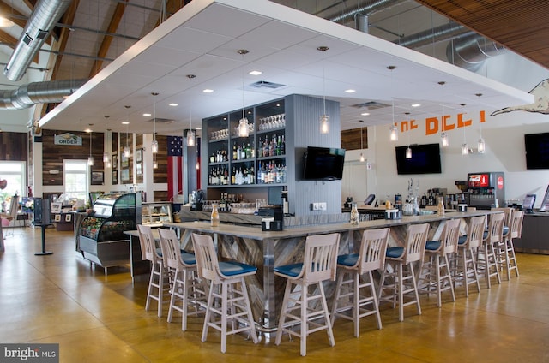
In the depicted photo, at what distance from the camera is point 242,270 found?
3.90 metres

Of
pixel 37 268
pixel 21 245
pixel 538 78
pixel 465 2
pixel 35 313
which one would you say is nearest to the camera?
pixel 465 2

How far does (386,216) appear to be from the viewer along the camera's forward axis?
18.2 feet

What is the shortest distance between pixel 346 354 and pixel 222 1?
3.05m

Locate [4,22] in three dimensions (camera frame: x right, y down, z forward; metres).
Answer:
(-3.63, -2.14, 5.72)

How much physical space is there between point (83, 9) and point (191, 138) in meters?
5.20

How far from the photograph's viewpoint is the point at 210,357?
3.60m

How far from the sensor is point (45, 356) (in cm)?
370

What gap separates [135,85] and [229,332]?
3.52m

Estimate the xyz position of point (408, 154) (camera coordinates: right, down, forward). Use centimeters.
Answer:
(244, -49, 773)

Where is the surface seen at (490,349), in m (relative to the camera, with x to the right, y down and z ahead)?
(1.86, 1.45, 3.66)

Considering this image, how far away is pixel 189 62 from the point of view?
4648 mm

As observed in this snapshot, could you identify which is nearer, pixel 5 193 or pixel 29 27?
pixel 29 27

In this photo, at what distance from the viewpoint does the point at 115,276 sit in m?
7.01

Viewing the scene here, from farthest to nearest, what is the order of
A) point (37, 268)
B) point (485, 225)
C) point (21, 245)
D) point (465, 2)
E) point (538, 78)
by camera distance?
1. point (21, 245)
2. point (538, 78)
3. point (37, 268)
4. point (485, 225)
5. point (465, 2)

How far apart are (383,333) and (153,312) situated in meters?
2.57

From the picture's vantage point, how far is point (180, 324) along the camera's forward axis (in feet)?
14.8

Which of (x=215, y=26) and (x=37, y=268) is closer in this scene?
(x=215, y=26)

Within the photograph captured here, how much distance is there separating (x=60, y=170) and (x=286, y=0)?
1222cm

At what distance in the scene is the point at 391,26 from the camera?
9352mm

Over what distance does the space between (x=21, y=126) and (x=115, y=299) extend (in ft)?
45.5

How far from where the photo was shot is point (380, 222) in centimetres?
531
